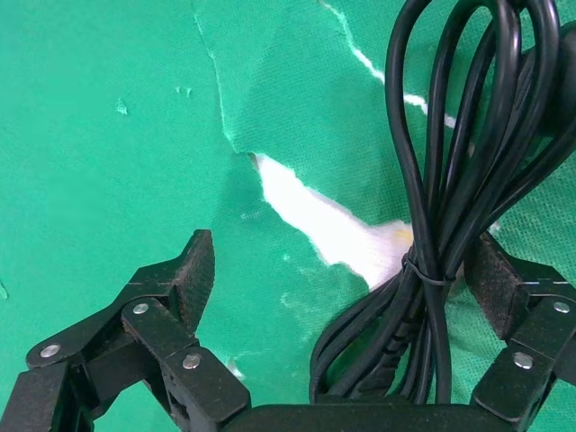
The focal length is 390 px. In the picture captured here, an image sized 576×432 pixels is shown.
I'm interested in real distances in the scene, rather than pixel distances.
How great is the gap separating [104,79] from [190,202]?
7.3 cm

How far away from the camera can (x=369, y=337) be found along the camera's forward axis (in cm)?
17.4

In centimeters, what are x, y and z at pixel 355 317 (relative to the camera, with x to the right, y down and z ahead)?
(3.0, 4.4, 16.7)

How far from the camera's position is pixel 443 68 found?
0.123 m

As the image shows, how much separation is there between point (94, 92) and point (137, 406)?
20.5cm

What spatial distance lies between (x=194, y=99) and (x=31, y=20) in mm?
103

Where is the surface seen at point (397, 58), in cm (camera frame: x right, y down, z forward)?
(3.4, -4.9, 12.1)

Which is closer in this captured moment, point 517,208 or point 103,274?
point 517,208

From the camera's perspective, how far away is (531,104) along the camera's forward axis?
10.2cm

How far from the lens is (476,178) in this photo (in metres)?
0.114

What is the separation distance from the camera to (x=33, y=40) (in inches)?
8.29

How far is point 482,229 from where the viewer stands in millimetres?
127

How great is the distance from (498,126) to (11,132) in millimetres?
259

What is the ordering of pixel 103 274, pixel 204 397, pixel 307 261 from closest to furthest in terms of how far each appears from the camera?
pixel 204 397 → pixel 307 261 → pixel 103 274

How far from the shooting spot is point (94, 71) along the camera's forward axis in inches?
7.87

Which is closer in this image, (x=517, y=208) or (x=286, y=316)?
(x=517, y=208)

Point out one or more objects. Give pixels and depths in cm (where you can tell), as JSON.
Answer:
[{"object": "pronged plug", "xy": [574, 70], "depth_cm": 9.8}, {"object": "power cord", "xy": [445, 179]}]

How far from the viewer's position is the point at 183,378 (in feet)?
0.275
